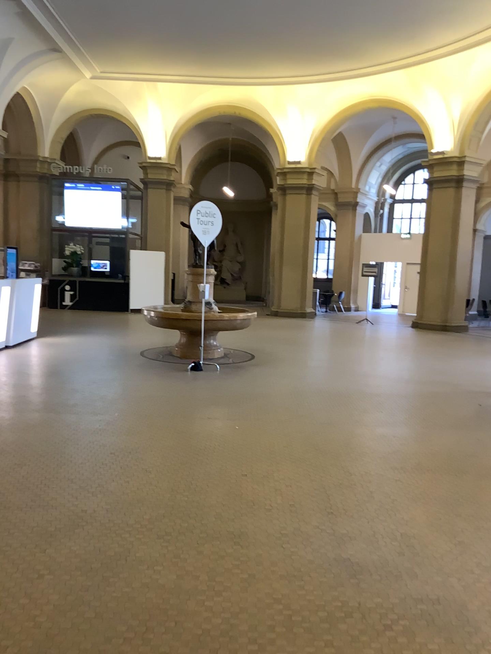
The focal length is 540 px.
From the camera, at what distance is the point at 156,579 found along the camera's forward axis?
2617mm

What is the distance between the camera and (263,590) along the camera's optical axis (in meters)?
2.58

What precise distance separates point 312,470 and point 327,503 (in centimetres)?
56

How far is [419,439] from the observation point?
4863 millimetres

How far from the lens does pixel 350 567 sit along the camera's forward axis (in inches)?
111

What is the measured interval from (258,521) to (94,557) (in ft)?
3.20

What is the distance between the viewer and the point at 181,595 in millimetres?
2506

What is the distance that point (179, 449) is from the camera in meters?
4.42

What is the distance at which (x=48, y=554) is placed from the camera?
2.80 m

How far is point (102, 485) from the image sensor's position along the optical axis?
3672 mm

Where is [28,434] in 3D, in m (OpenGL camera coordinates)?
(-1.83, -0.97, -4.58)

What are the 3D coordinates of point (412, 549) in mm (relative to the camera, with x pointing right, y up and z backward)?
(931, -1279, -3021)

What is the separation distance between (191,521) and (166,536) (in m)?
0.23

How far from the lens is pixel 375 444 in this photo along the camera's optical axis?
4.70m

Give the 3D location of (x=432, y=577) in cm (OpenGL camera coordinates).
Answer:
(95, -131, -276)
